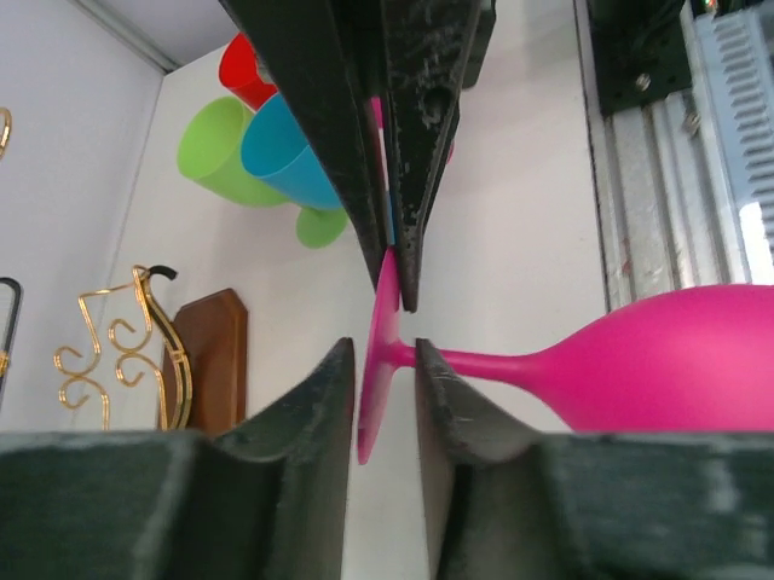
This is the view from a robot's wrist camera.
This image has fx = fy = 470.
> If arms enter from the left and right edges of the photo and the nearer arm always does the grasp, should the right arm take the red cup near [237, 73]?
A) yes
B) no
B
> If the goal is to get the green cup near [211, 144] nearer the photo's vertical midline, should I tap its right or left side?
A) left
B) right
A
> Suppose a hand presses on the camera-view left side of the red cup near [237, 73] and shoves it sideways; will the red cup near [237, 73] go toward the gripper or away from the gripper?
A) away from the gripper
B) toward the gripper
B
